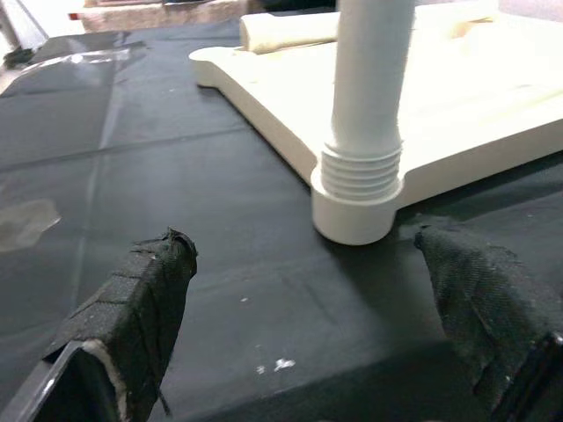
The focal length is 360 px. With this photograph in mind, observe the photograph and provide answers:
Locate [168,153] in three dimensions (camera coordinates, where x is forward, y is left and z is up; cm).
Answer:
(32.5, 10.6, 5.3)

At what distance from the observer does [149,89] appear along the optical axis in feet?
1.50

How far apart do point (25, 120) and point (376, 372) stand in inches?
17.27

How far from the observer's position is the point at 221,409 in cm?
15.0

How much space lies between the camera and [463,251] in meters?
0.08

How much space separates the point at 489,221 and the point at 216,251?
17.8cm

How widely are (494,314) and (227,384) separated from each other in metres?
0.12

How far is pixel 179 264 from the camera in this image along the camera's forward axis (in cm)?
9.0

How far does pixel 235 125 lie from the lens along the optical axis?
368 millimetres

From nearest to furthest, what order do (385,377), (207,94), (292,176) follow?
1. (385,377)
2. (292,176)
3. (207,94)

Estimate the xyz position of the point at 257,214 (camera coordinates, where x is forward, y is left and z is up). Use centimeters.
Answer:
(25.0, 1.9, -0.2)

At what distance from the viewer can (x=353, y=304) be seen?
0.614 feet

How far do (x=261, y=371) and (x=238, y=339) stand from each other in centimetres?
2.0

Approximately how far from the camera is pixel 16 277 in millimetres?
210

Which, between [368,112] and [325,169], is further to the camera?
[325,169]

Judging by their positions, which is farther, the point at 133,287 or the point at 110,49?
the point at 110,49

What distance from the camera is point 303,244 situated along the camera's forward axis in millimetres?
224

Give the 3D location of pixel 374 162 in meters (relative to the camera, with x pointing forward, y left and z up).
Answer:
(0.186, -0.047, 0.026)

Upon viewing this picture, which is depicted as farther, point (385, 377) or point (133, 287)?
point (385, 377)

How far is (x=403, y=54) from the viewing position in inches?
6.34

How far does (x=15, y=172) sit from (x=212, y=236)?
20.5 centimetres

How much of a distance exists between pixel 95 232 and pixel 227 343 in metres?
0.13

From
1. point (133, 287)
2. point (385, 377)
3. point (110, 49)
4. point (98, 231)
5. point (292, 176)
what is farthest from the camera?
point (110, 49)
